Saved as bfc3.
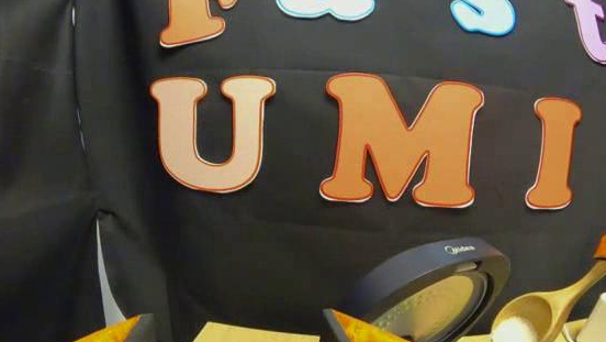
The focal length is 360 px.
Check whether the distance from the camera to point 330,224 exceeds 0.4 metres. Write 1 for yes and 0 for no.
1
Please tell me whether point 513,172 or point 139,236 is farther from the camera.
Point 139,236.
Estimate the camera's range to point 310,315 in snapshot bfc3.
0.883 metres.
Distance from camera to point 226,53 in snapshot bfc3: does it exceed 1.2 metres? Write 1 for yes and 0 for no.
0
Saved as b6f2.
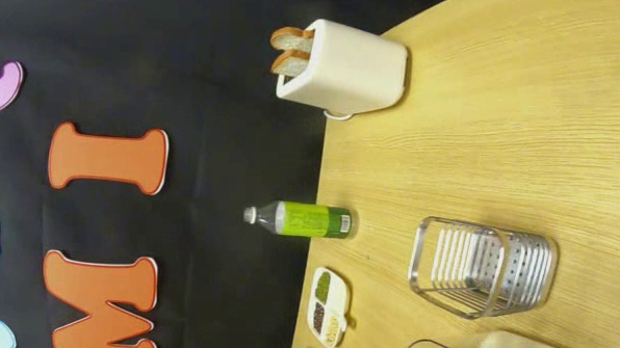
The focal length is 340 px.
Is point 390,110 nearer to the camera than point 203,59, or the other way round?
Point 390,110.
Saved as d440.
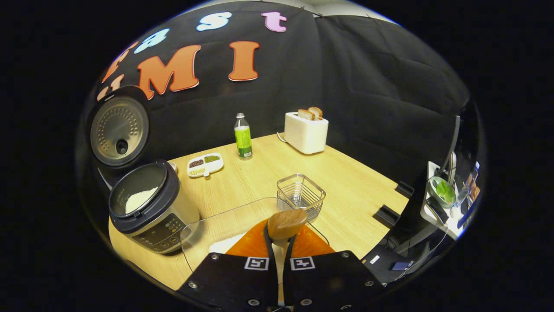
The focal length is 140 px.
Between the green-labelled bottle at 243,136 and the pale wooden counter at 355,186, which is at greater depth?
The green-labelled bottle.
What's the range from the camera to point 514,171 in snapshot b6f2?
0.320 metres.
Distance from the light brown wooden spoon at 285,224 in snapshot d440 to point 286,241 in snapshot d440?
0.021 metres.
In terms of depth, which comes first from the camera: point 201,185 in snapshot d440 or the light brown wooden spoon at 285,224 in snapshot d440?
The light brown wooden spoon at 285,224 in snapshot d440.
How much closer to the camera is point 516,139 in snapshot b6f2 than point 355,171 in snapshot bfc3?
0.486 metres.
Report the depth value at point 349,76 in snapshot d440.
0.662 metres.
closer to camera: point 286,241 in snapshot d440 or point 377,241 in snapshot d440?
Point 286,241 in snapshot d440.
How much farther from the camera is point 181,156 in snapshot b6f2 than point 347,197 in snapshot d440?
0.396 metres.
